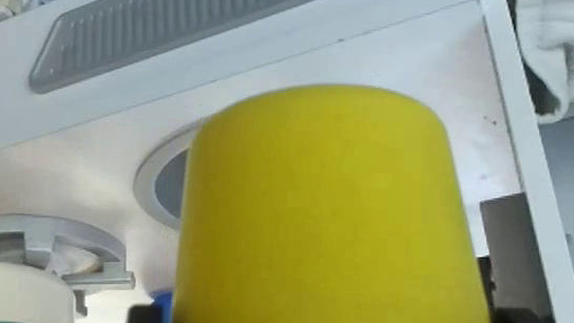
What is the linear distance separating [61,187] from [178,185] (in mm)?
66

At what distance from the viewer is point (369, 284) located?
0.134 m

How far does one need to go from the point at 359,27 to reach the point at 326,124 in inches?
7.44

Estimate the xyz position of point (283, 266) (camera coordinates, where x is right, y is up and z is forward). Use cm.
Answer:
(-0.1, -1.8, 13.6)

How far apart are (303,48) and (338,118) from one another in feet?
0.625

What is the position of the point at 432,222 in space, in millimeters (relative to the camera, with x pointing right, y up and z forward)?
(27, -12, 149)

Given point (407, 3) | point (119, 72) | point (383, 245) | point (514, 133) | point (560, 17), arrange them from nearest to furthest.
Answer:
point (383, 245)
point (514, 133)
point (407, 3)
point (119, 72)
point (560, 17)

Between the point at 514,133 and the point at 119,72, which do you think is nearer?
the point at 514,133

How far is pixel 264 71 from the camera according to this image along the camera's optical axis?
0.347 meters

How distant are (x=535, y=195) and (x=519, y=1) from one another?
0.525 feet

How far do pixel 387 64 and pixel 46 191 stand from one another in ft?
0.661

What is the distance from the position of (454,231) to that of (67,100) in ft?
0.882

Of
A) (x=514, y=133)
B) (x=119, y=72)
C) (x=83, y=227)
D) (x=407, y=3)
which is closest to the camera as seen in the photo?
(x=514, y=133)

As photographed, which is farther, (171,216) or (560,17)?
(171,216)

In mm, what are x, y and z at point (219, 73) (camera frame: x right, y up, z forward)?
(-31, 39, 350)

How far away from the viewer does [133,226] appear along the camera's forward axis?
47.6cm

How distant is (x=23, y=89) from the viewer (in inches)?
15.59

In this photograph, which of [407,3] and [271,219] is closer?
[271,219]

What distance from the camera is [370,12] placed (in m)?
0.336

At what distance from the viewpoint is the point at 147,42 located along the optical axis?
1.233ft

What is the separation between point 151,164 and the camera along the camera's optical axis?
404 mm

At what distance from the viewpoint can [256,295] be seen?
13.4 centimetres

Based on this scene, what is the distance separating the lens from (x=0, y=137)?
0.382 metres
